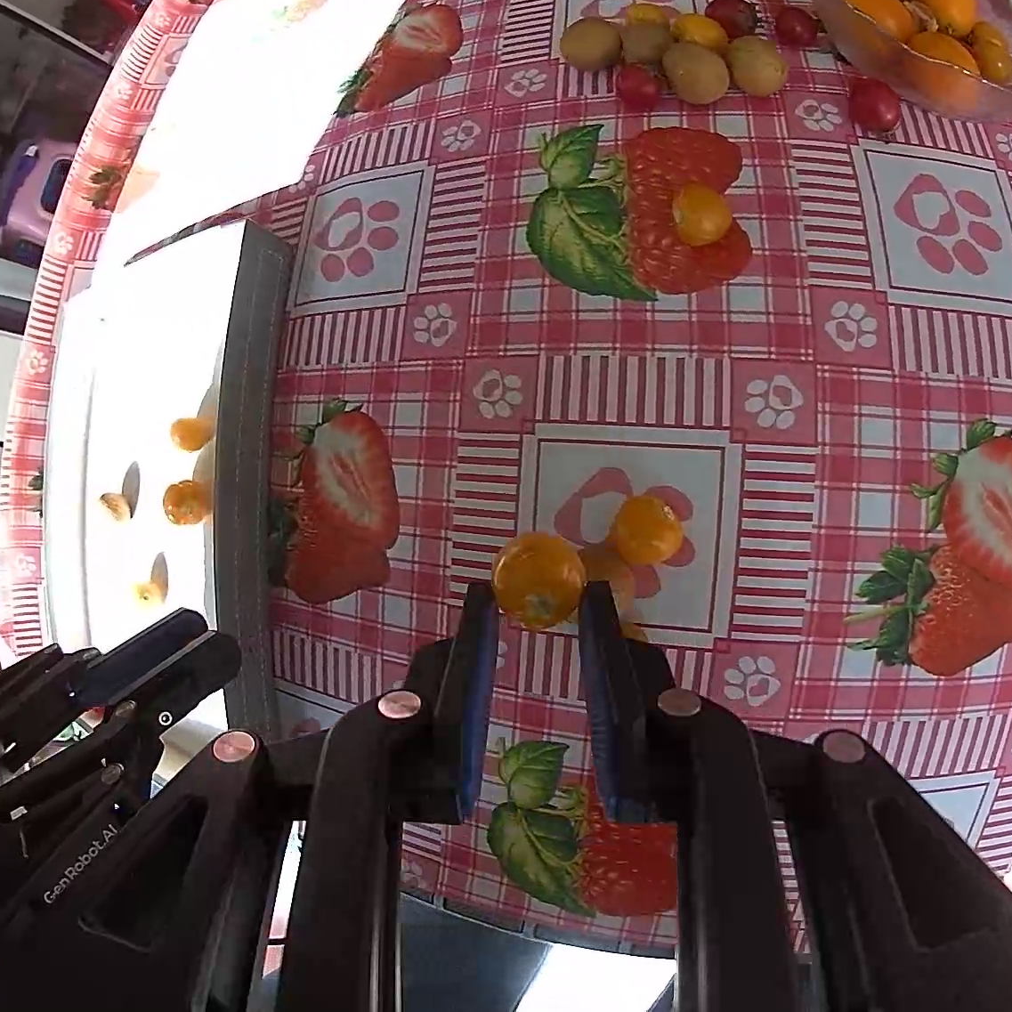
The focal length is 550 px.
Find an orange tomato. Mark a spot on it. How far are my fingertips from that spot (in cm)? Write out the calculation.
Where the fingertips would meet: at (539, 613), depth ≈ 12.9 cm
Orange tomato: at (540, 576), depth ≈ 11.7 cm
Forward = object depth − fingertip depth = 11.7 − 12.9 = -1.2 cm
Right of the fingertips ≈ 0.0 cm
Down from the fingertips ≈ -1.2 cm
Total distance = √(forward² + right² + down²) = √((-1.2)² + 0.0² + (-1.2)²) = 1.7 cm
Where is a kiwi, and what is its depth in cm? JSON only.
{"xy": [699, 77], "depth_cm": 16.4}
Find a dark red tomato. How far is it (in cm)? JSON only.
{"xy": [733, 13], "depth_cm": 16.3}
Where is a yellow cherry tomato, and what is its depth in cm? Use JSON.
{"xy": [699, 210], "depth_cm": 16.4}
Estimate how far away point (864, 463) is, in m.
0.158
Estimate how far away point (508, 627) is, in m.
0.192
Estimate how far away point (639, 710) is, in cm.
7.9
